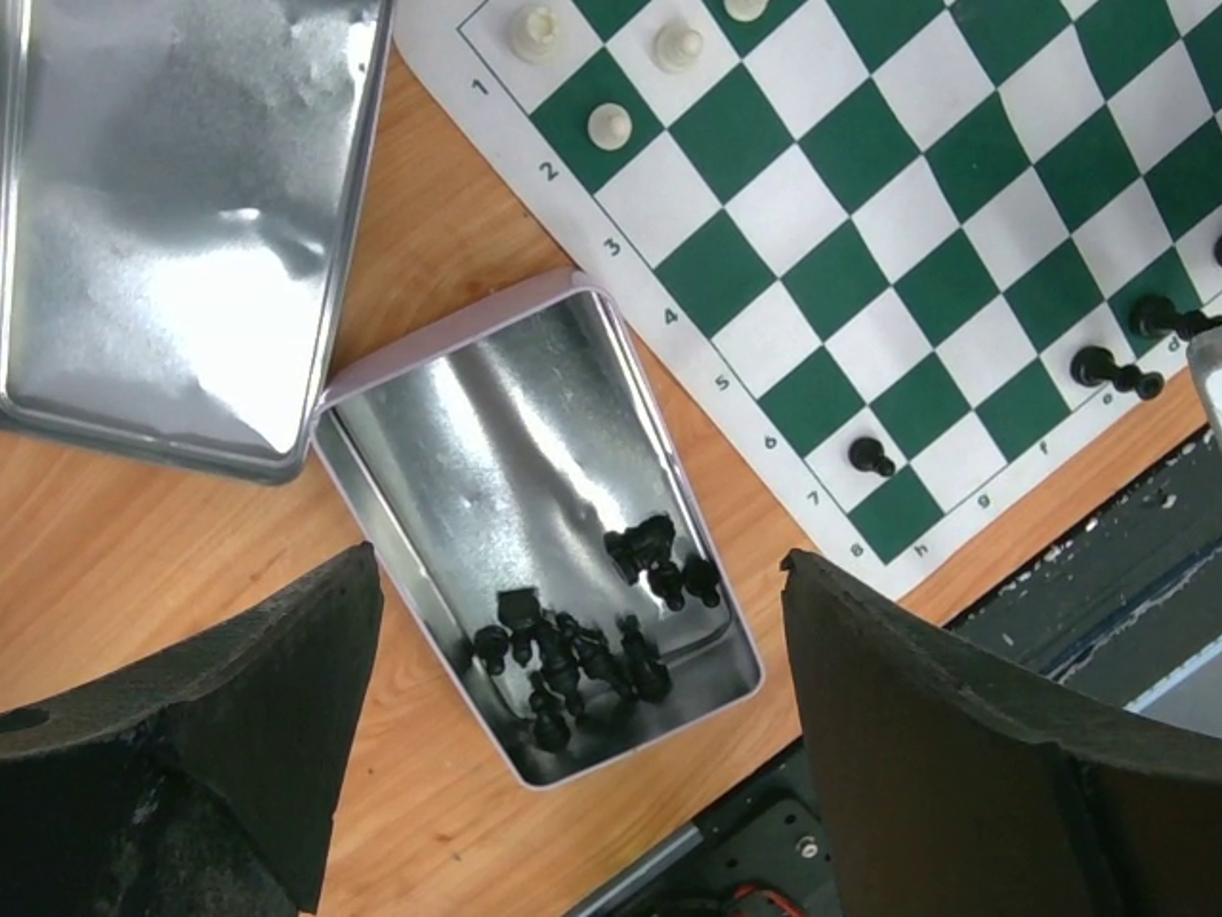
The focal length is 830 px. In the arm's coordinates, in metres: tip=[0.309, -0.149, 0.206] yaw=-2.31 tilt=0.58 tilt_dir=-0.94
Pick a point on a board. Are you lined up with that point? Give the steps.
Board: pixel (898, 199)
Going straight down, the gripper lands at: (519, 357)
Gap right in the picture ~ 0.153 m
Gap up in the picture ~ 0.064 m
Picture right, in the arm's axes = (cos(yaw), sin(yaw)) = (cos(-2.31), sin(-2.31)) = (-0.674, -0.739)
Picture up, in the arm's axes = (-sin(yaw), cos(yaw)) = (0.739, -0.674)
Move = gap right * picture right + gap up * picture up = 0.153 * (-0.674, -0.739) + 0.064 * (0.739, -0.674) = (-0.056, -0.156) m
New position = tip + move = (0.309, -0.149) + (-0.056, -0.156) = (0.253, -0.305) m
Distance to move = sqrt((-0.056)**2 + (-0.156)**2) = 0.166 m
Lined up (within 0.02 m)? 0.166 >= 0.02, so no
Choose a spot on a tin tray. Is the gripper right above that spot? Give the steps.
Tin tray: pixel (184, 109)
Going straight down, the gripper lands at: (519, 357)
Gap right in the picture ~ -0.115 m
Gap up in the picture ~ 0.089 m
Picture right, in the arm's axes = (cos(yaw), sin(yaw)) = (cos(-2.31), sin(-2.31)) = (-0.674, -0.739)
Picture up, in the arm's axes = (-sin(yaw), cos(yaw)) = (0.739, -0.674)
Move = gap right * picture right + gap up * picture up = -0.115 * (-0.674, -0.739) + 0.089 * (0.739, -0.674) = (0.143, 0.025) m
New position = tip + move = (0.309, -0.149) + (0.143, 0.025) = (0.452, -0.124) m
Distance to move = sqrt(0.143**2 + 0.025**2) = 0.145 m
Lined up (within 0.02 m)? 0.145 >= 0.02, so no
